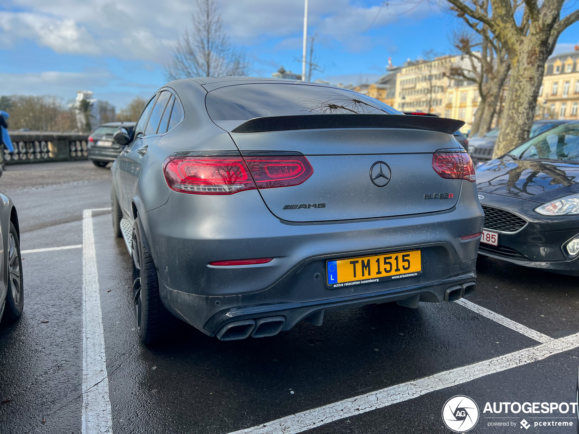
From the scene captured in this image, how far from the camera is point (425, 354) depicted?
2807mm

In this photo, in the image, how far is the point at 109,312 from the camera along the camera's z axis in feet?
11.3

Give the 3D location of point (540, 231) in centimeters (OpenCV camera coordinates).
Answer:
(210, 12, 378)

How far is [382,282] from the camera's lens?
2.36 metres

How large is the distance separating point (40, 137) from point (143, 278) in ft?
62.4

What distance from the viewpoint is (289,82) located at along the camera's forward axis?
334 centimetres

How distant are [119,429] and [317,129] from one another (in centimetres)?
172

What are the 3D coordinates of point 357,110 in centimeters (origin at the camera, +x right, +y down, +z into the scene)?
(43, -67, 285)

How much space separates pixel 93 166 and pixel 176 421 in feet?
56.5

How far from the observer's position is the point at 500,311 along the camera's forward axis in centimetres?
350

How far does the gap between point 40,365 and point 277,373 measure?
1.40 metres

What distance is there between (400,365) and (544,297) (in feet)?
6.24

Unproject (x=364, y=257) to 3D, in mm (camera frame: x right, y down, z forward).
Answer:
(381, 203, 2295)

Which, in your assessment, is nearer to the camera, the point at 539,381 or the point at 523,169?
the point at 539,381

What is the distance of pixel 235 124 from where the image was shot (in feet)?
7.89

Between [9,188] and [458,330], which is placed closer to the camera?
[458,330]

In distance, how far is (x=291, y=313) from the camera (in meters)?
2.22

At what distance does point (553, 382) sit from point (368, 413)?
110 centimetres

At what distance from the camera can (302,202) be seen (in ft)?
7.19

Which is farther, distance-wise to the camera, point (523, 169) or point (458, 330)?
point (523, 169)

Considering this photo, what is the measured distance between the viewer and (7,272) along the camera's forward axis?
279cm

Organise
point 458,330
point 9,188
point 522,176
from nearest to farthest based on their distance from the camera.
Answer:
1. point 458,330
2. point 522,176
3. point 9,188

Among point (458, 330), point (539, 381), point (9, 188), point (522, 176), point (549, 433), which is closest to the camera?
point (549, 433)
